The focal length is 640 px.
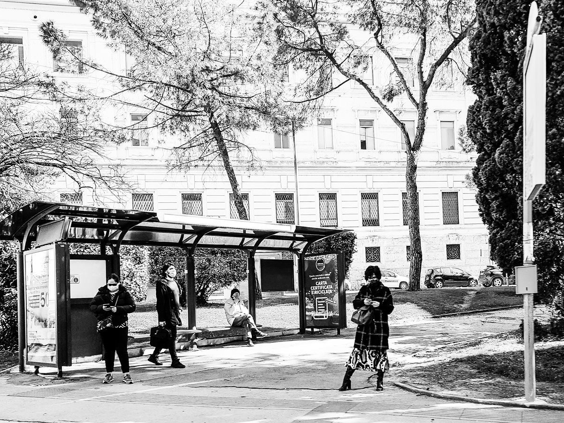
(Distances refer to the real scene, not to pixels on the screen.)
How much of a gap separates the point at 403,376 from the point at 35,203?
21.3 feet

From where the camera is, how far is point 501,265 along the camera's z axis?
1008 cm

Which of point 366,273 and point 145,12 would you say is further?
point 145,12

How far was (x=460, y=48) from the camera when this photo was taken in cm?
2721

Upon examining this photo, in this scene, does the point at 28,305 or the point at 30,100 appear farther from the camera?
the point at 30,100

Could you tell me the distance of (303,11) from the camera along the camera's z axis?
981 inches

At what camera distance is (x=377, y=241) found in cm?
4235

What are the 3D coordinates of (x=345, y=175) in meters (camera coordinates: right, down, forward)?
(4.22, -2.40, 42.19)

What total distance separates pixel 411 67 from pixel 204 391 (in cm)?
2500

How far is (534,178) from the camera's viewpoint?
7.08m

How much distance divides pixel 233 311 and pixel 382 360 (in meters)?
6.40

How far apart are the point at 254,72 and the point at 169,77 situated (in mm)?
2973

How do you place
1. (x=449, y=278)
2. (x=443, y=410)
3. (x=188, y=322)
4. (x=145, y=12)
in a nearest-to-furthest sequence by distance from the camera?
(x=443, y=410) → (x=188, y=322) → (x=145, y=12) → (x=449, y=278)

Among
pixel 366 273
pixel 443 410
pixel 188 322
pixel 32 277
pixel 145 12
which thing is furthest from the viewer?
pixel 145 12

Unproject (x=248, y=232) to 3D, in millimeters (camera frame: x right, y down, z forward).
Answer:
(-751, 479, 14421)

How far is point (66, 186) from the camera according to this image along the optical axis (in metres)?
33.7

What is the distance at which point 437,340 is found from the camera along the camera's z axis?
44.1ft

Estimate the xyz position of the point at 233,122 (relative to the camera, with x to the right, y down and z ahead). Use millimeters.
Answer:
(-1681, -3069, 21982)

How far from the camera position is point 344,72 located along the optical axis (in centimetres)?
2593

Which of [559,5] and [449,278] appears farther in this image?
[449,278]

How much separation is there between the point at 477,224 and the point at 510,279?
858cm

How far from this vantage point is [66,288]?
10682 mm

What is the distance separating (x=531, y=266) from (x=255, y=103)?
15.3m
